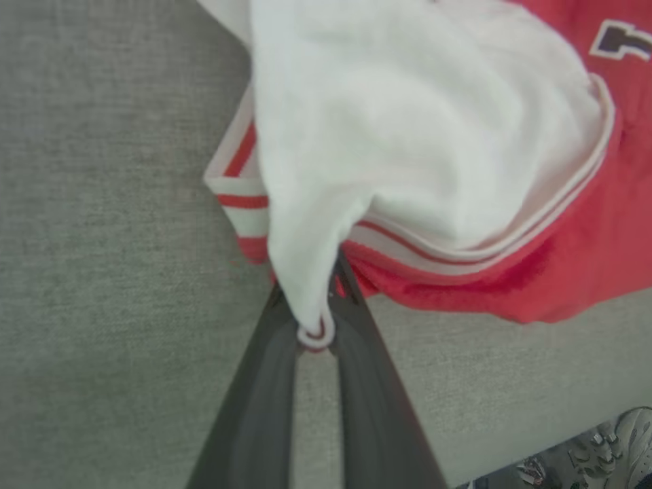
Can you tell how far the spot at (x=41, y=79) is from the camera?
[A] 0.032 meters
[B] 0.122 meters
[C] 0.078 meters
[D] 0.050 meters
C
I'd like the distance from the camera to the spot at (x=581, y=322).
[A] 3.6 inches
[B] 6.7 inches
B
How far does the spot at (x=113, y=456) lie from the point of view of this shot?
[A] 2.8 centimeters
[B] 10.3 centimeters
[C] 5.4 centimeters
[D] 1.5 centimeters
B
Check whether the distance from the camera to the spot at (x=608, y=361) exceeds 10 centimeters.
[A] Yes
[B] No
A
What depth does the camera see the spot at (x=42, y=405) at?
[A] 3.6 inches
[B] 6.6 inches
A
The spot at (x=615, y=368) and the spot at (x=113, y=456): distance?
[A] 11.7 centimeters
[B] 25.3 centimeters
B
